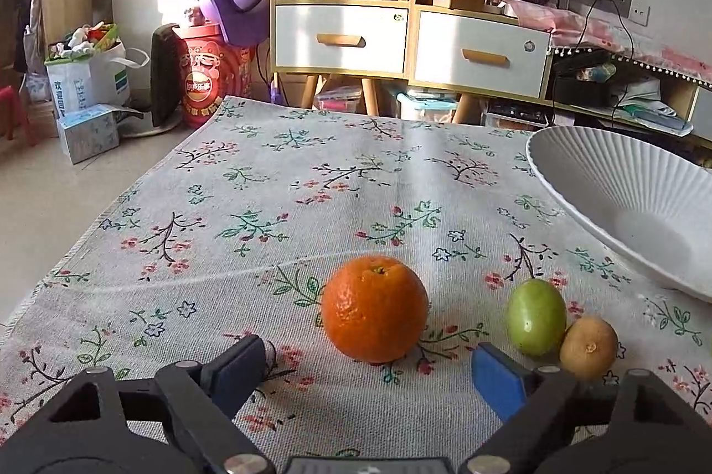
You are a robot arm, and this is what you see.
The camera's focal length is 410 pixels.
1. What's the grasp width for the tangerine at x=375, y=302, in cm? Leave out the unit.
3.9
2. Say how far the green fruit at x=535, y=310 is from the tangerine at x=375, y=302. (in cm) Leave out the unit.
6.6
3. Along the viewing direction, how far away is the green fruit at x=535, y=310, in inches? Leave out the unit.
6.1
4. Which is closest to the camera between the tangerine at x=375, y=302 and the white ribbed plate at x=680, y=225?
tangerine
